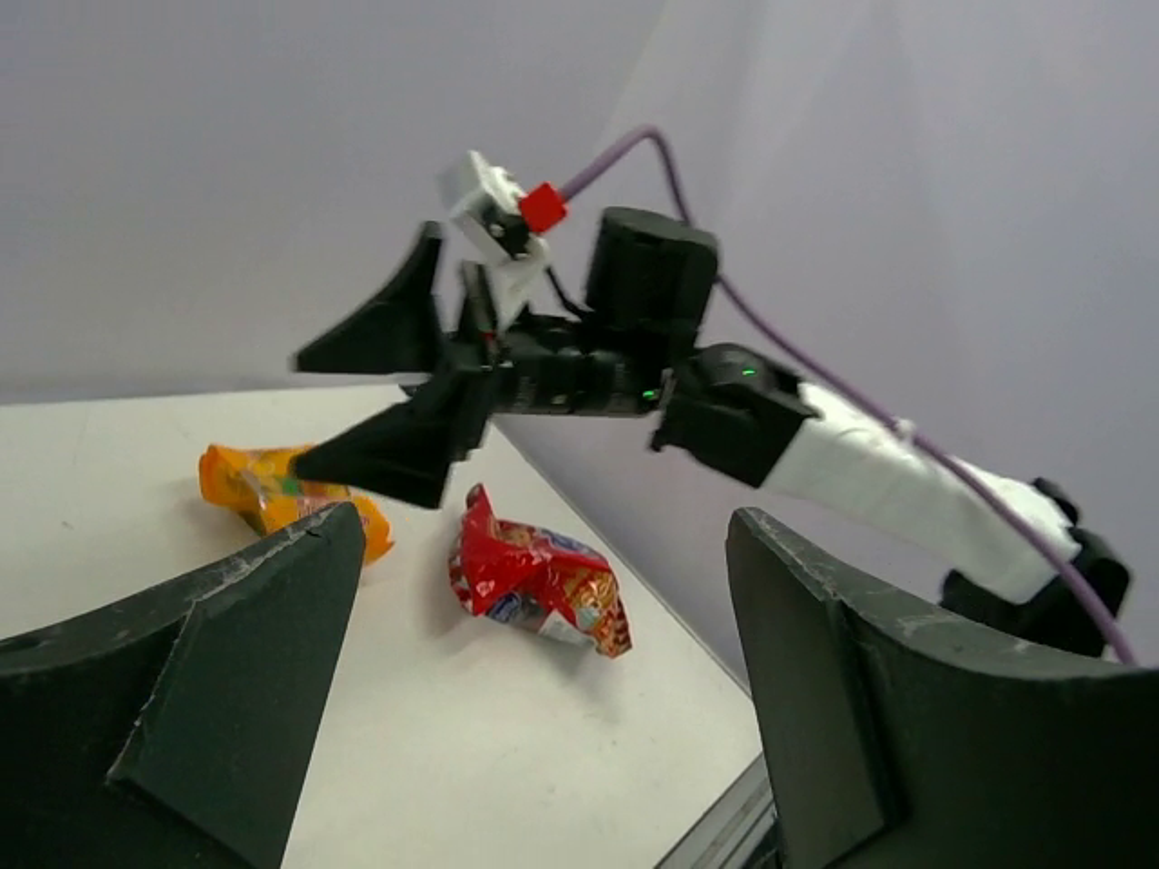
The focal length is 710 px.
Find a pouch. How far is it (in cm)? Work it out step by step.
Location: (272, 489)
Endpoints: (198, 467), (387, 519)
Apparent span = √((387 − 198)² + (519 − 467)²) = 196 px
Real span ≈ 18.2 cm
Distance = focal length × real span ÷ apparent span = 710 × 18.2 ÷ 196 = 65.9 cm
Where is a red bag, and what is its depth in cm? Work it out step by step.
Location: (536, 580)
Endpoints: (457, 538), (631, 638)
Apparent span = √((631 − 457)² + (638 − 538)²) = 201 px
Real span ≈ 21.4 cm
Distance = focal length × real span ÷ apparent span = 710 × 21.4 ÷ 201 = 75.6 cm
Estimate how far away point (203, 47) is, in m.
0.604
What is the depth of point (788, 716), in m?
0.108
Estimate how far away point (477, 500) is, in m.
0.842
